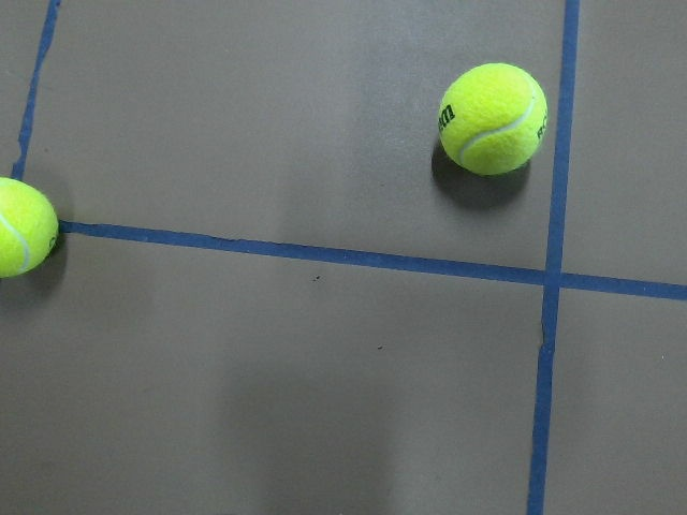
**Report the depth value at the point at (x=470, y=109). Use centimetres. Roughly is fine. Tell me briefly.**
The depth is 29 centimeters.

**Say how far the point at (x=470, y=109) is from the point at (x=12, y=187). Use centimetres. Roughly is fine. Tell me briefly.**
~30 centimeters

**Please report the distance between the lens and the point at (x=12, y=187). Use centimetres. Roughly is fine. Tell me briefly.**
About 33 centimeters.

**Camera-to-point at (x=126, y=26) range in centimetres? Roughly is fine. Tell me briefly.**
It's roughly 39 centimeters from the lens.

